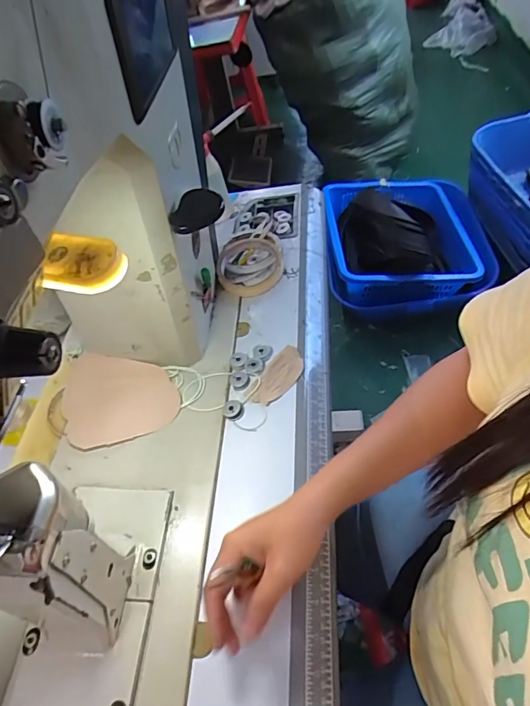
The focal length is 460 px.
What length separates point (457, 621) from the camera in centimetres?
33.0

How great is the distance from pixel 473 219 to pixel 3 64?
1523 millimetres

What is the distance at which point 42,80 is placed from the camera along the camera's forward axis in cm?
21.1

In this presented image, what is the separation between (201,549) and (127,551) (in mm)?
67

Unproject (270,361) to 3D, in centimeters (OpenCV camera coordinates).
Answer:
(0.7, 1.0, 54.1)

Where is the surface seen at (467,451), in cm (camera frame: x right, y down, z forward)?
(13.1, 6.3, 29.4)

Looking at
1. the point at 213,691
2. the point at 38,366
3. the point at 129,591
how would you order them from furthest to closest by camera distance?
the point at 129,591, the point at 213,691, the point at 38,366

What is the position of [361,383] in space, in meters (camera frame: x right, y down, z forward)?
(0.302, 0.096, 1.426)

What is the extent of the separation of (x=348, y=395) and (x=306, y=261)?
819mm

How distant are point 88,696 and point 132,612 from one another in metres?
0.06

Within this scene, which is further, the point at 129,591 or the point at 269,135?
the point at 269,135

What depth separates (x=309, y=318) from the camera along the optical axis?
59.0cm

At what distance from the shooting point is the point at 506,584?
24.3 centimetres

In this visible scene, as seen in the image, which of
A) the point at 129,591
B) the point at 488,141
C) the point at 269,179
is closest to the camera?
the point at 129,591

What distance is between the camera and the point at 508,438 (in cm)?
26.2

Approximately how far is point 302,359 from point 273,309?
93mm

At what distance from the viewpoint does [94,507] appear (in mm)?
443

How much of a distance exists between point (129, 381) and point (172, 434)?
89 mm

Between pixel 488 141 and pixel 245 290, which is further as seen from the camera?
pixel 488 141

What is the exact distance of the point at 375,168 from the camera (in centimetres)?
196.9

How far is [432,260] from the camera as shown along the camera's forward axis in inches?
52.55

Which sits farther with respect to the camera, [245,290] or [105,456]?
[245,290]

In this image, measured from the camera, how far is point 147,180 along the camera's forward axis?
36.1cm
